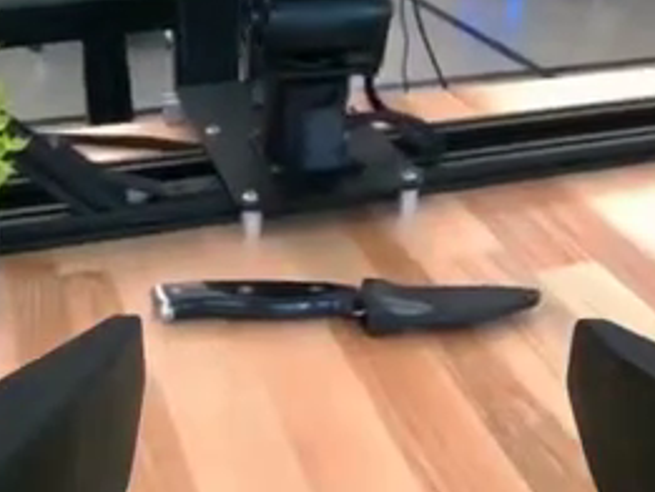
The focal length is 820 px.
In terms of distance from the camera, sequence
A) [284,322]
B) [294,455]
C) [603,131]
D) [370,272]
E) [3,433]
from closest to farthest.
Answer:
1. [3,433]
2. [294,455]
3. [284,322]
4. [370,272]
5. [603,131]

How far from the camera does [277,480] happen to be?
0.340 meters

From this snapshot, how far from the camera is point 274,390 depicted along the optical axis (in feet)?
1.270

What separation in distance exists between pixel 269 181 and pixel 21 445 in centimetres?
44.8

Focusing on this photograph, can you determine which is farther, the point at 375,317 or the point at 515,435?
the point at 375,317

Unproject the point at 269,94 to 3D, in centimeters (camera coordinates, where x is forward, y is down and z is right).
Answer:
(51.0, -9.6, -3.7)

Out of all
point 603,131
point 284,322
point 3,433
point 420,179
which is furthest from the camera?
point 603,131

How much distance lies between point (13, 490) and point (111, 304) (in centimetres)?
38.3

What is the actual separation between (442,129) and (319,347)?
24.8 centimetres

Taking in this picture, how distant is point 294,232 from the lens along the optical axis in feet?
1.680

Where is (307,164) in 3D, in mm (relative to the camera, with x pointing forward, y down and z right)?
(524, -52, -14)

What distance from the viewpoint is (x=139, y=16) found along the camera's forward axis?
0.829m

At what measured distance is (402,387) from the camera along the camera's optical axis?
393 mm

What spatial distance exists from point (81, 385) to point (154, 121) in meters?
0.587

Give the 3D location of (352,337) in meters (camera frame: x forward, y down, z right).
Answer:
(0.424, 0.047, 0.012)

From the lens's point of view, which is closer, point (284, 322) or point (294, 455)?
point (294, 455)

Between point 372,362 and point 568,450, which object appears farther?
point 372,362

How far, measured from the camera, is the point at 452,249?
501mm

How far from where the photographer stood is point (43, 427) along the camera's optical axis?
73 millimetres

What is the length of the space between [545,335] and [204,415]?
182 millimetres

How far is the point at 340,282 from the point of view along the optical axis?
0.467 meters

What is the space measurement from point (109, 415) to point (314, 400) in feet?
0.971

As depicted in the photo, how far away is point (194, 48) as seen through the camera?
0.888m
